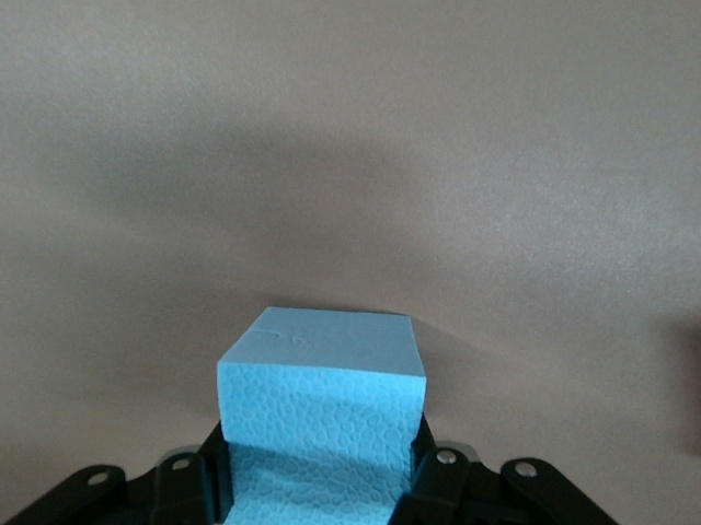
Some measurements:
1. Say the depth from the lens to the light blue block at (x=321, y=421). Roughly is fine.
5 inches
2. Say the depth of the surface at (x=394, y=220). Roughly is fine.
7 inches
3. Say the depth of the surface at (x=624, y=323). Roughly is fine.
7 inches
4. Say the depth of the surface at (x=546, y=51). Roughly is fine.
6 inches
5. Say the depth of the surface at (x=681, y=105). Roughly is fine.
6 inches
